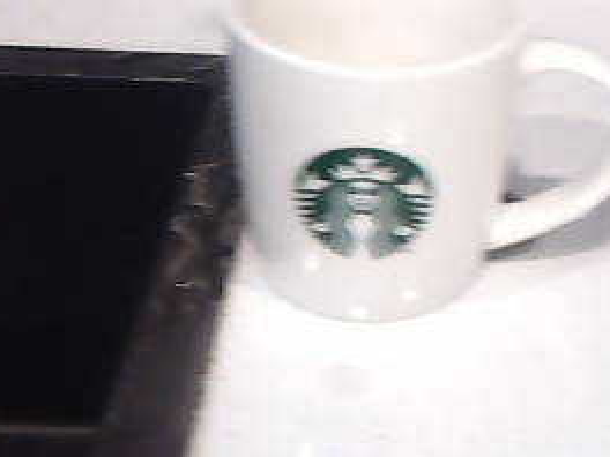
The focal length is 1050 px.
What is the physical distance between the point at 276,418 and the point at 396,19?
0.136m

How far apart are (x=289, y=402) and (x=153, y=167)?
0.183m

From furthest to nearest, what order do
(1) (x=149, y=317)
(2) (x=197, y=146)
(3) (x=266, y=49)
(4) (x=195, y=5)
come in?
(4) (x=195, y=5) > (2) (x=197, y=146) > (1) (x=149, y=317) > (3) (x=266, y=49)

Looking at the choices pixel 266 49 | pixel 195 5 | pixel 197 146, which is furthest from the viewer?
pixel 195 5

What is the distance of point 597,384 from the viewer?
0.302 m

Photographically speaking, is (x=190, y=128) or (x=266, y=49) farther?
(x=190, y=128)

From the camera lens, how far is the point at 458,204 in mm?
303

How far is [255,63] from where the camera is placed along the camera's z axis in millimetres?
283

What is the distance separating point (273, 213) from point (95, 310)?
0.705 feet

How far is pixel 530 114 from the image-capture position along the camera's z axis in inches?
16.76

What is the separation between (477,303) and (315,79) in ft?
0.331

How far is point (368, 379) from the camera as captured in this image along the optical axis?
0.307m

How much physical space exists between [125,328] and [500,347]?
24.1 centimetres

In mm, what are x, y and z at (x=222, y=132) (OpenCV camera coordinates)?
(-32, -37, 411)

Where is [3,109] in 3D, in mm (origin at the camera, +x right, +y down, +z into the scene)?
(-124, -49, 448)

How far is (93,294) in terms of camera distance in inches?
19.62

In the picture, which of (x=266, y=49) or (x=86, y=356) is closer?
(x=266, y=49)

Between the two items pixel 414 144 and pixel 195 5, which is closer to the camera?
pixel 414 144

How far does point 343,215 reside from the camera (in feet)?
0.982

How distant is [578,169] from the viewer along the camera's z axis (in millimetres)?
394

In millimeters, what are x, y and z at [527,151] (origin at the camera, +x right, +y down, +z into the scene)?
(87, -30, 405)

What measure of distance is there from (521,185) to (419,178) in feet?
0.350

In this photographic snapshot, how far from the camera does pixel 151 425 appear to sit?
28.8cm
